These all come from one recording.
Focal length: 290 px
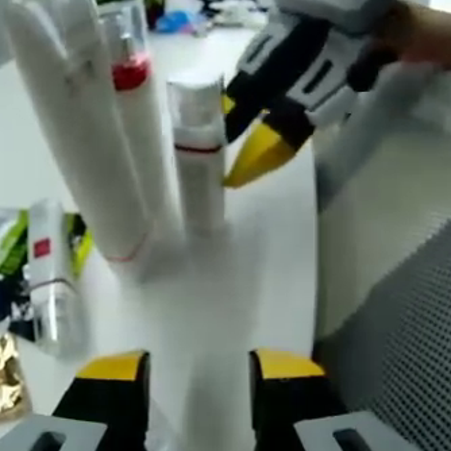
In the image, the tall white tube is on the left.
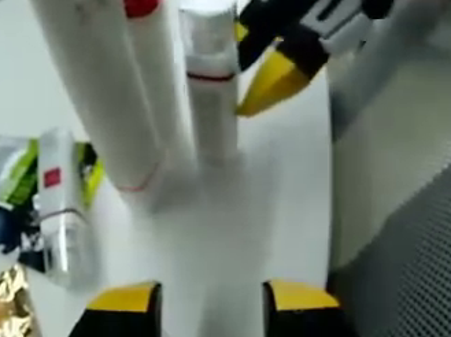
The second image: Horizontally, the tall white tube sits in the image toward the left.
